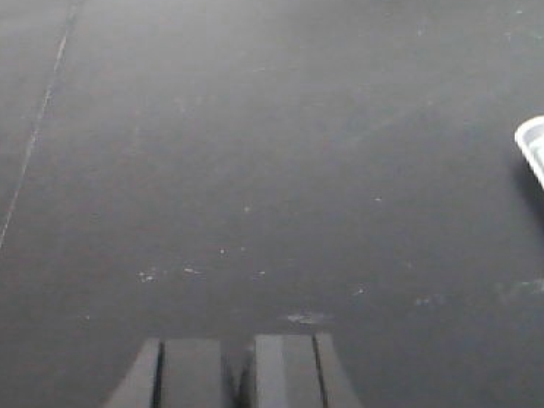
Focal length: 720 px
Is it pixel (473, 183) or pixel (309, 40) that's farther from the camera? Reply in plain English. It's pixel (309, 40).
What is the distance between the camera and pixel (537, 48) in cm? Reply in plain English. Maybe 43.7 cm.
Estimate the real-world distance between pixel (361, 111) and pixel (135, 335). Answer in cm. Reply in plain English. Looks like 18.9 cm.
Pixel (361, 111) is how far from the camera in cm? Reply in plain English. Estimated at 41.4 cm.
